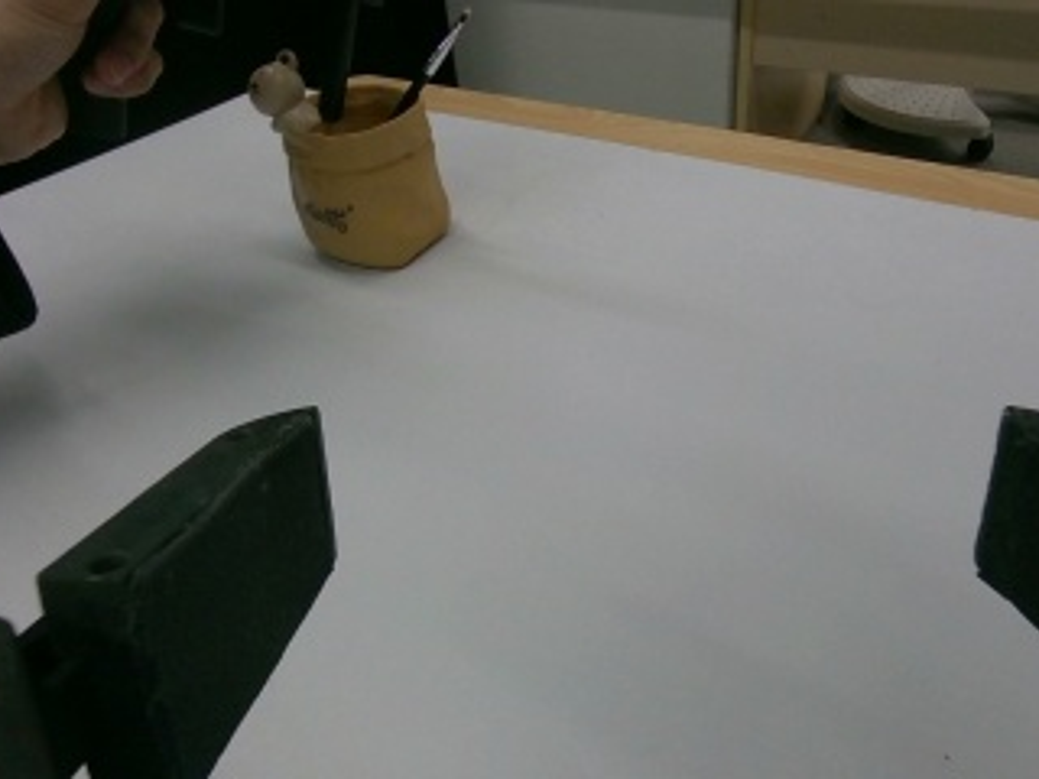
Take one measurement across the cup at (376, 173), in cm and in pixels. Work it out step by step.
Real size ~ 7.8 cm
Edges: (292, 194), (434, 160)
Size in pixels = sqrt((434 - 292)**2 + (194 - 160)**2) = 146 px
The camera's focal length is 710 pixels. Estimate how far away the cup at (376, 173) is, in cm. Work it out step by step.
Depth = focal length * real size / size in pixels = 710 * 7.8 / 146 = 37.9 cm
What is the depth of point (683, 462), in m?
0.266
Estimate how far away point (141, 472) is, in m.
0.284
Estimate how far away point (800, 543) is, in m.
0.235
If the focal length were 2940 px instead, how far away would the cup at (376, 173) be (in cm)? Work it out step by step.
Depth = focal length * real size / size in pixels = 2940 * 7.8 / 146 = 157.1 cm
